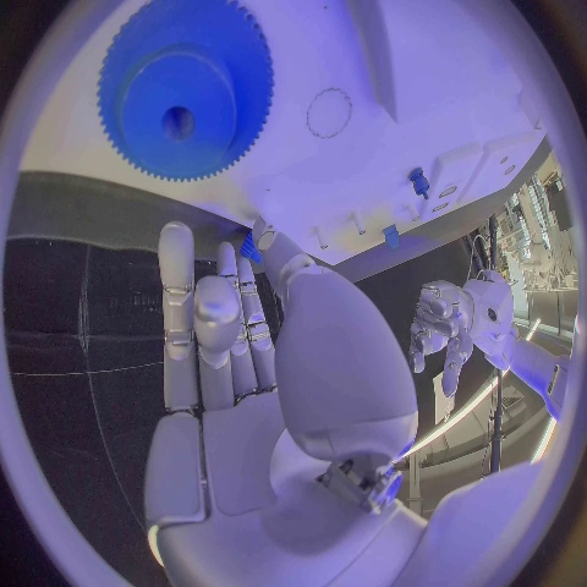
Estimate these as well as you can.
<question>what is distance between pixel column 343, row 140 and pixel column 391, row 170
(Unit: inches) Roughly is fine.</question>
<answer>2 in</answer>
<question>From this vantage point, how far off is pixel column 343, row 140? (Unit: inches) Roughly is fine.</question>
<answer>3 in</answer>
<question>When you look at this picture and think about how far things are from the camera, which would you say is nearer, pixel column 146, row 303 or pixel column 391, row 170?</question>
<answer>Pixel column 391, row 170</answer>
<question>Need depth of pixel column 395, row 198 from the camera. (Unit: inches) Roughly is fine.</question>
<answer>6 in</answer>
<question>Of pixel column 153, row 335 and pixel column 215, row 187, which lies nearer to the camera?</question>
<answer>Pixel column 215, row 187</answer>
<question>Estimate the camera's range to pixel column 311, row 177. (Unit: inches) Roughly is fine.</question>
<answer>4 in</answer>
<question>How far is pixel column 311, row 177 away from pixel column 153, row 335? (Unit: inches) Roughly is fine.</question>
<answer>23 in</answer>
